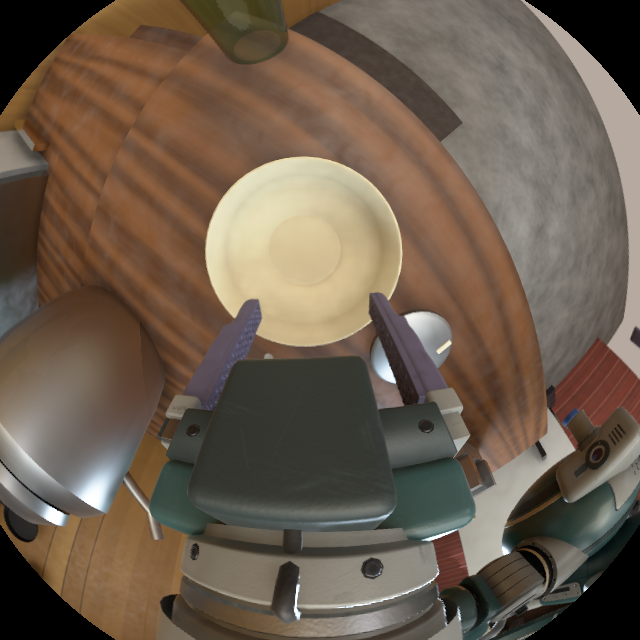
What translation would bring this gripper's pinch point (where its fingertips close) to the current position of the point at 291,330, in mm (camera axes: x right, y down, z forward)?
(-26, 22, 76)

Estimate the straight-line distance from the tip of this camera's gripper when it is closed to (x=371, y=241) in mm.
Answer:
98

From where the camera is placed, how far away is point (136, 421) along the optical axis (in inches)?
8.84

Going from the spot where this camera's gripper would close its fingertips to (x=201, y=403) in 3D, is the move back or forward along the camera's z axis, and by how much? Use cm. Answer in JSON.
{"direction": "back", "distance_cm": 9.0}

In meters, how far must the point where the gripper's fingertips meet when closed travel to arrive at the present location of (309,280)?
0.085

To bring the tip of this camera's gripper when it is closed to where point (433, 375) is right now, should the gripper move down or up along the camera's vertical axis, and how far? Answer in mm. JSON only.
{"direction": "down", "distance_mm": 34}

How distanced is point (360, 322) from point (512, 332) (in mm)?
296

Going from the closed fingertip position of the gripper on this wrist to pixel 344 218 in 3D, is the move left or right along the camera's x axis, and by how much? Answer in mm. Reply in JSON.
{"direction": "right", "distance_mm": 28}

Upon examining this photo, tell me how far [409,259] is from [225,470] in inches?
10.24

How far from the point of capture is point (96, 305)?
8.26 inches

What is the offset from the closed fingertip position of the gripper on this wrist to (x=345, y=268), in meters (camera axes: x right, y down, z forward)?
(0.031, -0.044, 0.068)

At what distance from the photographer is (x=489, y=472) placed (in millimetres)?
409

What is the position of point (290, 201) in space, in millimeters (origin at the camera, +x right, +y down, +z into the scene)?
(-29, -115, 200)

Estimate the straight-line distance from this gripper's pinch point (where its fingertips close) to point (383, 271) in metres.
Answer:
0.088

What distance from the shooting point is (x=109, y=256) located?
225 millimetres

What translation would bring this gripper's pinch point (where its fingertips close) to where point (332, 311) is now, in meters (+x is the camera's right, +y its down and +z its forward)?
(0.018, 0.001, 0.082)

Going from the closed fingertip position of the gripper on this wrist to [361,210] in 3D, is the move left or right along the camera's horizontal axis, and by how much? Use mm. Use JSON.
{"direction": "right", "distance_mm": 44}

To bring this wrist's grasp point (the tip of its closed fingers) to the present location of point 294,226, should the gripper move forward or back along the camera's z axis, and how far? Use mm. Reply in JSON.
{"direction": "forward", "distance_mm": 49}

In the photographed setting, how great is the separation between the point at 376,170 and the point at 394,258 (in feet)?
0.317

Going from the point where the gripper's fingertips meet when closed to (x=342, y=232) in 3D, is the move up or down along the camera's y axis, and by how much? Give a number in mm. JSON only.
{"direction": "up", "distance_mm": 78}
